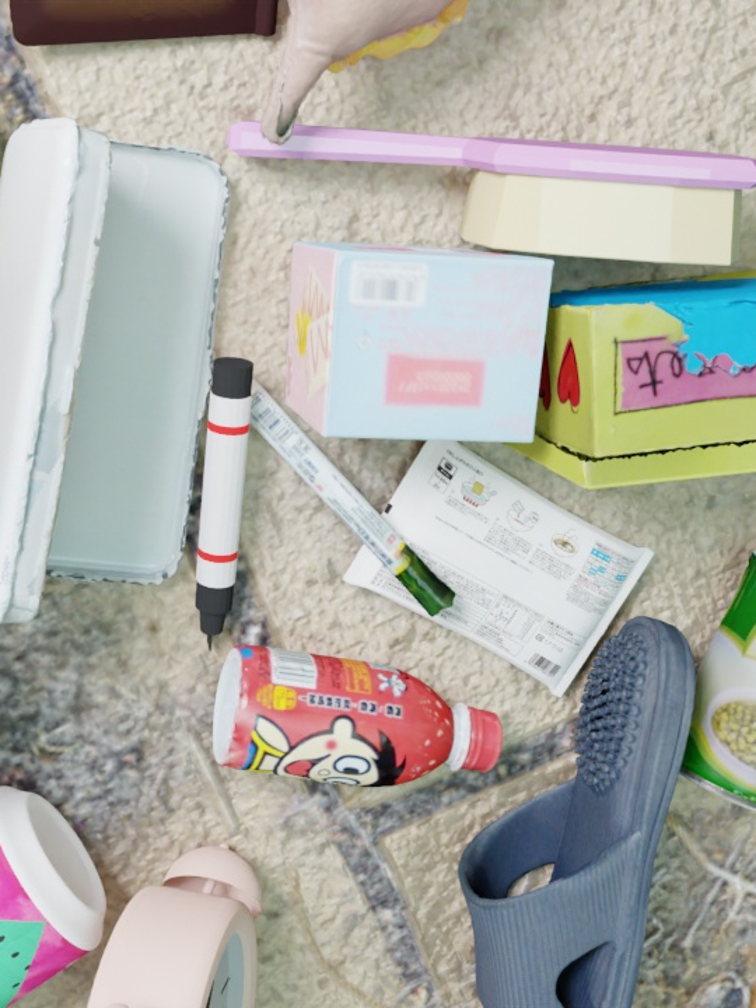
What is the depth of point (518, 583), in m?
0.622
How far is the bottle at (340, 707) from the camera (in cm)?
62.7
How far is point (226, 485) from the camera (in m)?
0.596
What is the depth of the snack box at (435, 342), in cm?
56.6
